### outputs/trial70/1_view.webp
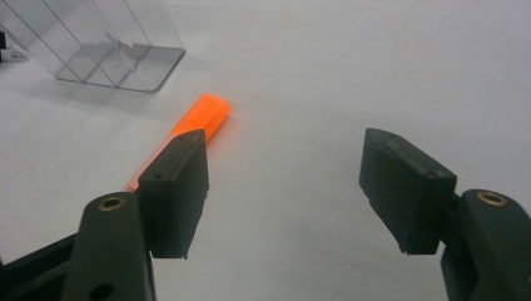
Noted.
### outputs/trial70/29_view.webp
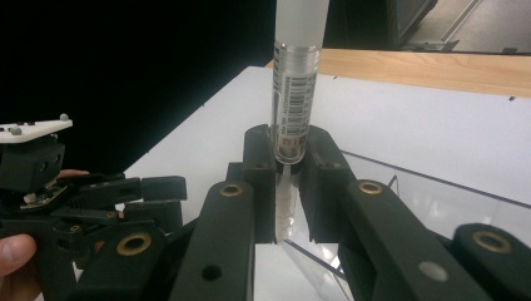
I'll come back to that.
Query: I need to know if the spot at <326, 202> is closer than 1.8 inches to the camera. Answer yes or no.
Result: No
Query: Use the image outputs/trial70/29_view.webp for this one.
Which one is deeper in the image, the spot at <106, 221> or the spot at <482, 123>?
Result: The spot at <482, 123>
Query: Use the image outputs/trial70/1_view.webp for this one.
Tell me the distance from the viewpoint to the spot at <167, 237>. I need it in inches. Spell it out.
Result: Three inches
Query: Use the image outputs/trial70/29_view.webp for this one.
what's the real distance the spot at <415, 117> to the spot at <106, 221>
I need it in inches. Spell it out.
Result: Twelve inches
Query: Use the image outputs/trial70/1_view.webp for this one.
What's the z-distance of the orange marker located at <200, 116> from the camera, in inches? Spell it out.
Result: Seven inches
